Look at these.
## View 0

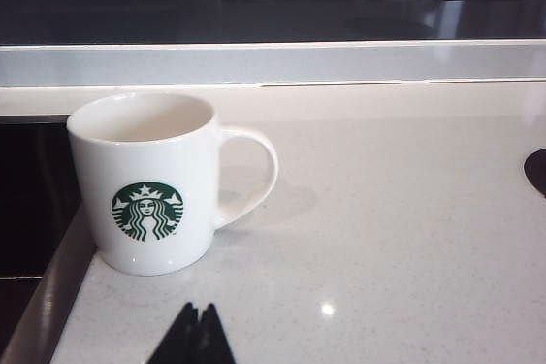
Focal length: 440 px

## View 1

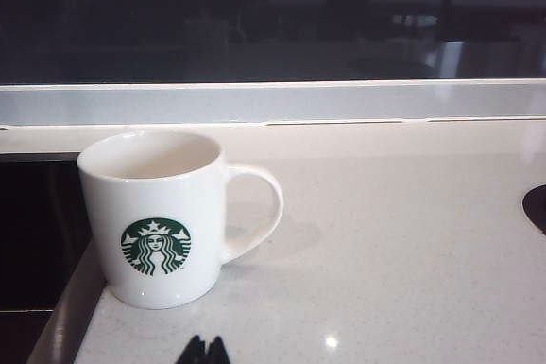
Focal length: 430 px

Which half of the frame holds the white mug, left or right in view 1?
left

